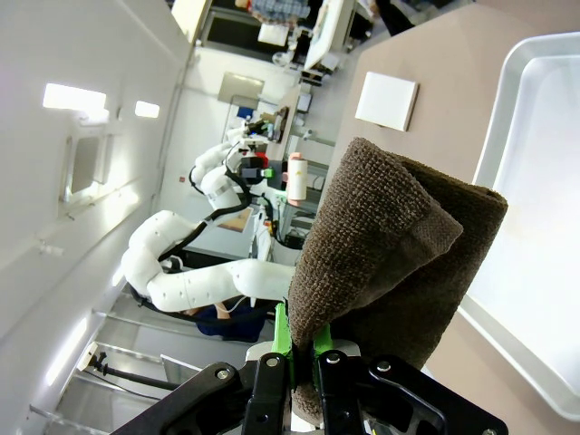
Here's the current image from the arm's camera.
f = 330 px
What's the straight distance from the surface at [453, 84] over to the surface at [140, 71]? About 12.9 ft.
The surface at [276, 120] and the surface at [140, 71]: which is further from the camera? The surface at [140, 71].
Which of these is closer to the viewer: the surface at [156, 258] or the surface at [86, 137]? The surface at [156, 258].
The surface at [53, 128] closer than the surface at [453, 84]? No.
